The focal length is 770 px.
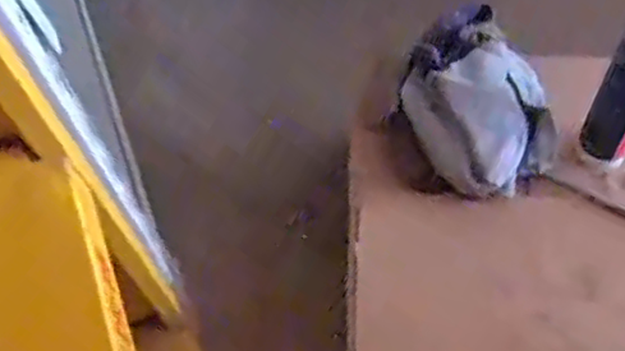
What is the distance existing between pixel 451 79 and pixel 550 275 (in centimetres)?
20.8

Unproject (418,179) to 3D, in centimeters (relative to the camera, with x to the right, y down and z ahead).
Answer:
(10.3, 0.4, 74.1)

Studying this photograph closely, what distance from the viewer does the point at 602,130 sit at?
735 millimetres

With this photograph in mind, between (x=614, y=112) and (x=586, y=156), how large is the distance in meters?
0.052

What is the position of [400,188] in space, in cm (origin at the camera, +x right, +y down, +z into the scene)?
(8.6, 1.2, 74.5)

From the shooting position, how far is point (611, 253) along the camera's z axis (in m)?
0.713

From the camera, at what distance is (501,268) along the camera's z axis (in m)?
0.734

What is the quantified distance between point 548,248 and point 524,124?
120mm

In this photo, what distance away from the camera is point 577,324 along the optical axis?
0.724m

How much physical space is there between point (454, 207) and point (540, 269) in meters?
0.100

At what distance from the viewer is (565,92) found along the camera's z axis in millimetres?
820

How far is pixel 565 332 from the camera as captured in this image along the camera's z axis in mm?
728

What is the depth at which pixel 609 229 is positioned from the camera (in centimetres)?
71.4

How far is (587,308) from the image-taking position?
72.1 cm

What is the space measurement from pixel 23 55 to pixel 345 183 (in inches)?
13.36

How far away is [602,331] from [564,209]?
120 millimetres

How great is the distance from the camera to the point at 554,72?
32.28 inches

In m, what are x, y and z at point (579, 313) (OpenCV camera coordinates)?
(0.253, 0.131, 0.722)
